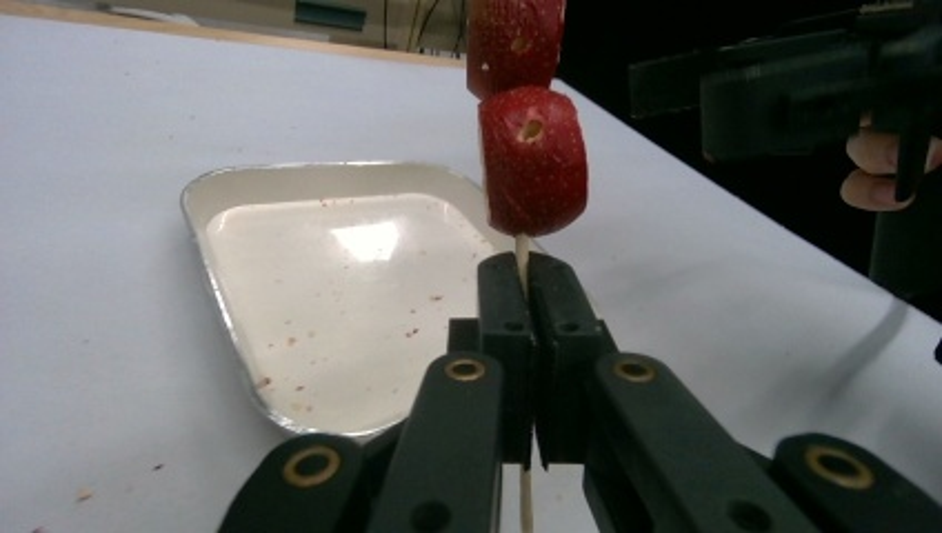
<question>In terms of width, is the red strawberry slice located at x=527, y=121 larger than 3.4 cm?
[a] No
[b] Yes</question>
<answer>[a]</answer>
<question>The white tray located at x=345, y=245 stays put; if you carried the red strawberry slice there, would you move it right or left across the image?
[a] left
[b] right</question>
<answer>[a]</answer>
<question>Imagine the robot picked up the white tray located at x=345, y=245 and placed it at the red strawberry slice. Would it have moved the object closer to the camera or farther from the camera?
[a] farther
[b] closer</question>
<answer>[b]</answer>
